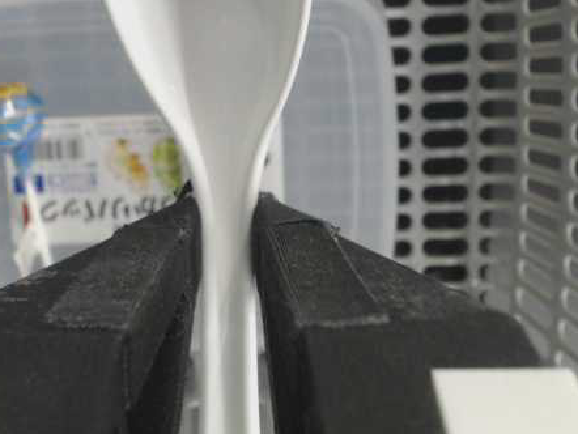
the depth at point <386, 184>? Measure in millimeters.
351 millimeters
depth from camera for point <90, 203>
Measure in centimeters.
34.2 centimeters
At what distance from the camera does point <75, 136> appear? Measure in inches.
13.2 inches
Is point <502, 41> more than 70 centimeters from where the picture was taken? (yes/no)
no
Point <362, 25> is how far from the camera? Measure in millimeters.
339 millimeters
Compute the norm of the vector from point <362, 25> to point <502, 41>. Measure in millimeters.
109 millimeters
